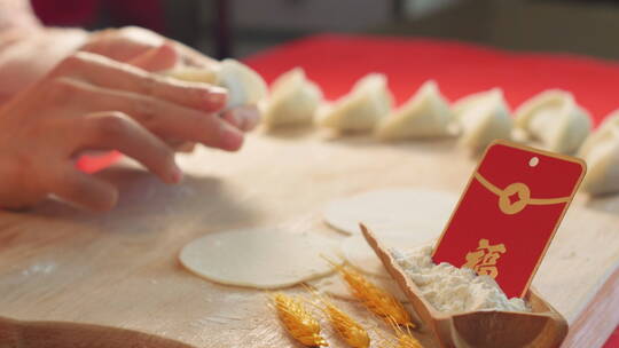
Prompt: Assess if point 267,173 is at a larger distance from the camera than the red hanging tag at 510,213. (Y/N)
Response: Y

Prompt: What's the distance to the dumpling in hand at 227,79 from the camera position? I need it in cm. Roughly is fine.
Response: Roughly 78 centimeters from the viewpoint.

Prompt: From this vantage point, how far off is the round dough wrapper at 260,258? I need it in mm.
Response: 681 millimeters or so.

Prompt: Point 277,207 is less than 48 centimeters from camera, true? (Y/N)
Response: N

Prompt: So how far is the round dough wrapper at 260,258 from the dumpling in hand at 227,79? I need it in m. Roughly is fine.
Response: Best guess: 0.15 meters.

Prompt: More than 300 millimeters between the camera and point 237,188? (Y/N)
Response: Y

